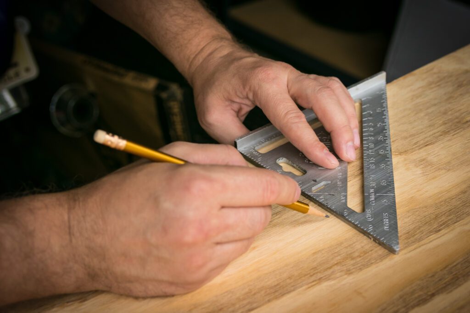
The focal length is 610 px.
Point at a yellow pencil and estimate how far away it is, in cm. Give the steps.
Position in the image: (168, 157)
Edges: (95, 133), (328, 216)
Size in the image = sqrt((328 - 95)^2 + (216 - 133)^2) = 247 px
Physical size: about 18.2 cm
Depth = focal length * physical size / size in the image = 610 * 18.2 / 247 = 44.9 cm
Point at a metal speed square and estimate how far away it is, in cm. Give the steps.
Position in the image: (336, 177)
Edges: (269, 123), (394, 200)
Size in the image = sqrt((394 - 269)^2 + (200 - 123)^2) = 147 px
Physical size: about 13.1 cm
Depth = focal length * physical size / size in the image = 610 * 13.1 / 147 = 54.4 cm
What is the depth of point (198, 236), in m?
0.45
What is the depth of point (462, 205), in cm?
50.7
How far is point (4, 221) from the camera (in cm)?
47.1
